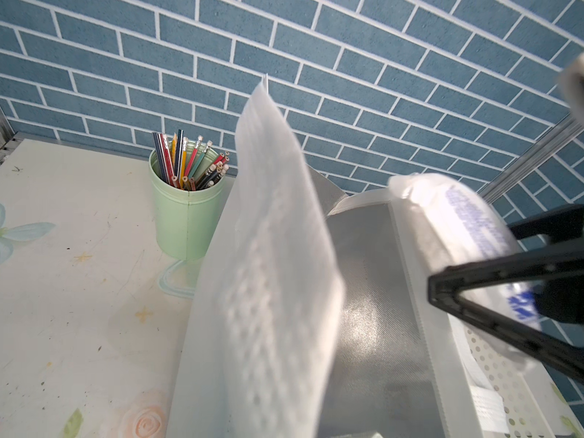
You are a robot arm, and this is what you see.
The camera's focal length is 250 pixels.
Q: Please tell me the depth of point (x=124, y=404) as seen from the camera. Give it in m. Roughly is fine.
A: Around 0.27 m
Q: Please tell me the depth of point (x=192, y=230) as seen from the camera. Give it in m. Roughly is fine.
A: Around 0.37 m
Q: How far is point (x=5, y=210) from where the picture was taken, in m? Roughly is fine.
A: Around 0.37 m
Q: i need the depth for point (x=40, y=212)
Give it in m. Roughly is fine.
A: Around 0.38 m
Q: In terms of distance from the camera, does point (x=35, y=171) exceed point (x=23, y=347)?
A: Yep
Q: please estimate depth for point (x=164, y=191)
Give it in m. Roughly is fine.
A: Around 0.32 m
